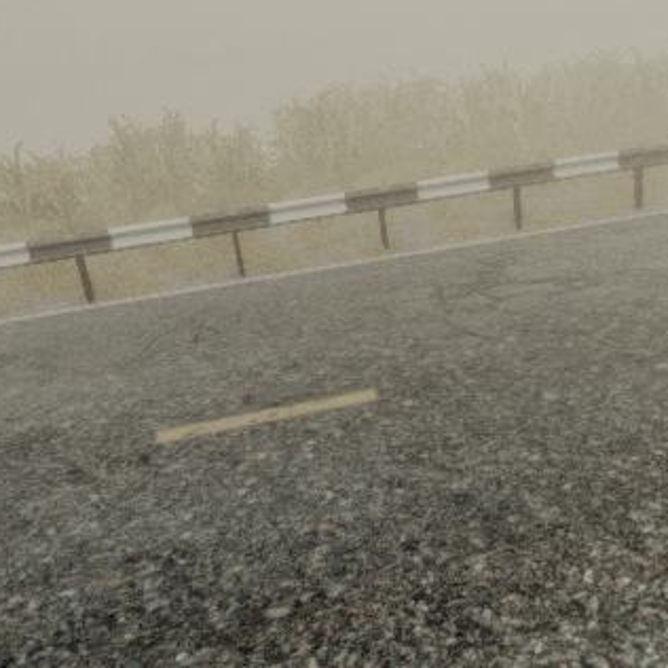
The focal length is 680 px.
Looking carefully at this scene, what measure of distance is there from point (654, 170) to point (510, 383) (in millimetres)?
8456

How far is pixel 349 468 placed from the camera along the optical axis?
16.2 feet

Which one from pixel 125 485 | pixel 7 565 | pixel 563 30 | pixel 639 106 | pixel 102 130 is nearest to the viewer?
pixel 7 565

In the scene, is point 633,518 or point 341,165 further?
point 341,165

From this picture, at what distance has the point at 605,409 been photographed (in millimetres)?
5018

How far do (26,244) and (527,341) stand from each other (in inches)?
249

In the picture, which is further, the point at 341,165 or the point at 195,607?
the point at 341,165

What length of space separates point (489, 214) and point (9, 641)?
28.2 feet

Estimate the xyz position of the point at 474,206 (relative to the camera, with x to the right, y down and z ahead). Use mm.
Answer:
(2448, -2223, 11229)

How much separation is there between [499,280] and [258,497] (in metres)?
4.04

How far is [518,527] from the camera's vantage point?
4165 millimetres

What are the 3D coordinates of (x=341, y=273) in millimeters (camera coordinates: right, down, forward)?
(137, -809, 8670)

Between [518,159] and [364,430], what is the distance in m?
8.00

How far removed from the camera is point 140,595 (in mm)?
4261

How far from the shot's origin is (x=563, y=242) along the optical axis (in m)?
8.50

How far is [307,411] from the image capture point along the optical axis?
567 centimetres

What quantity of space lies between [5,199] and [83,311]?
577 centimetres

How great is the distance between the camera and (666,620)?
3.47 m

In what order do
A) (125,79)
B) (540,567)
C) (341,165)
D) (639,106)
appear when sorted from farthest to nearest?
(125,79)
(639,106)
(341,165)
(540,567)

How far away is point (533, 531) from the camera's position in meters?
4.12

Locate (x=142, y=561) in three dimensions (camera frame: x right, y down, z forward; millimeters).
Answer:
(-1122, 1341, 4493)

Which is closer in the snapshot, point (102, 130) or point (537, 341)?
point (537, 341)
